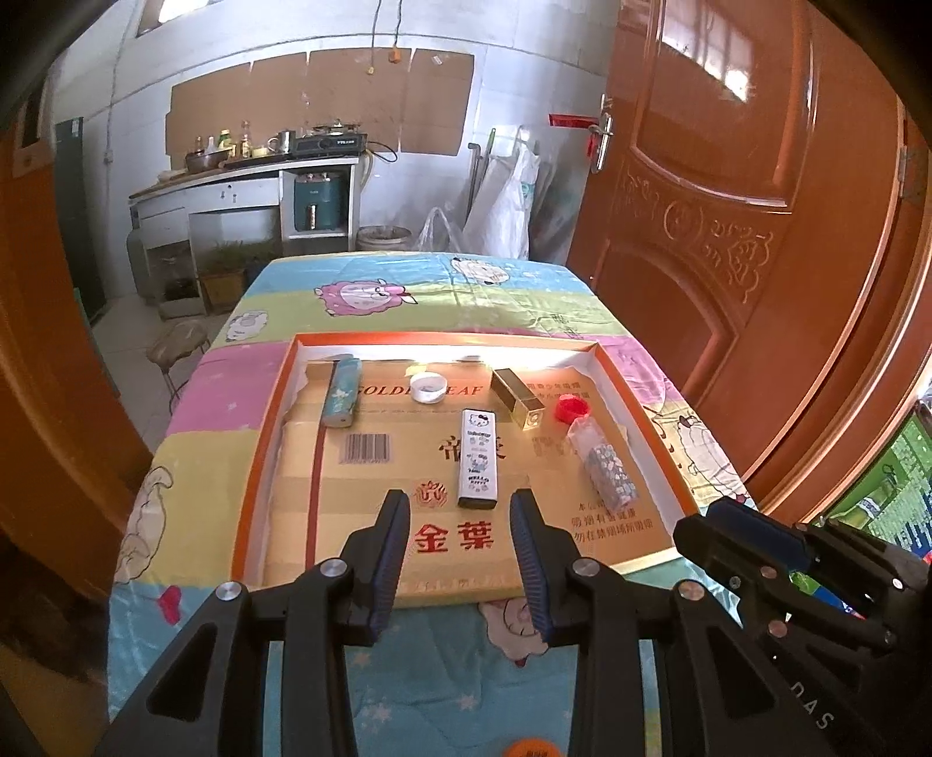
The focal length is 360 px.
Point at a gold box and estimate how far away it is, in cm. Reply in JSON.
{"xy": [522, 403], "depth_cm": 27.9}
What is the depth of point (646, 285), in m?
0.72
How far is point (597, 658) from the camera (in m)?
0.05
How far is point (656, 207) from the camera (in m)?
0.63
